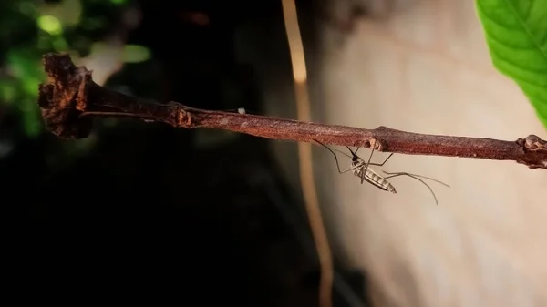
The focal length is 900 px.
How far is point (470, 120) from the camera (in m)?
0.151
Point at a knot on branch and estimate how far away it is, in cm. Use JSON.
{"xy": [65, 97], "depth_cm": 9.6}
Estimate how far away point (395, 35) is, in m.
0.174
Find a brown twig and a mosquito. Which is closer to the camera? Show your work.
Brown twig: at (104, 101), depth ≈ 9.8 cm
Mosquito: at (374, 176), depth ≈ 12.2 cm
Comparison: 9.8 < 12.2
Closer: brown twig
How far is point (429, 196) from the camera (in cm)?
17.7
